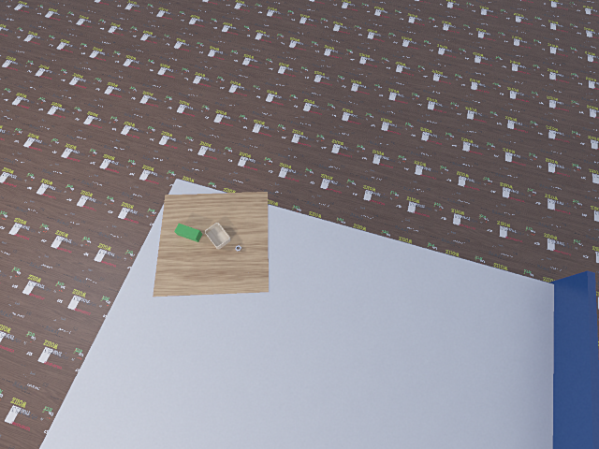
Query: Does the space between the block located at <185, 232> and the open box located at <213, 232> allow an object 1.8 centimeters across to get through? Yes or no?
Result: no
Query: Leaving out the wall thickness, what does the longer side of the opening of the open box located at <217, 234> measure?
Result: ~6.5 centimeters
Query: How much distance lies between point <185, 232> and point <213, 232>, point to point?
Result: ~8.3 centimeters
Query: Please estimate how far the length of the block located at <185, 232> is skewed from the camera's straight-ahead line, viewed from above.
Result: ~72 deg
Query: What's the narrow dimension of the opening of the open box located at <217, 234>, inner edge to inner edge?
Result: ~4.7 centimeters
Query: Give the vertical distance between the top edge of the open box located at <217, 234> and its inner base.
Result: ~1.9 centimeters
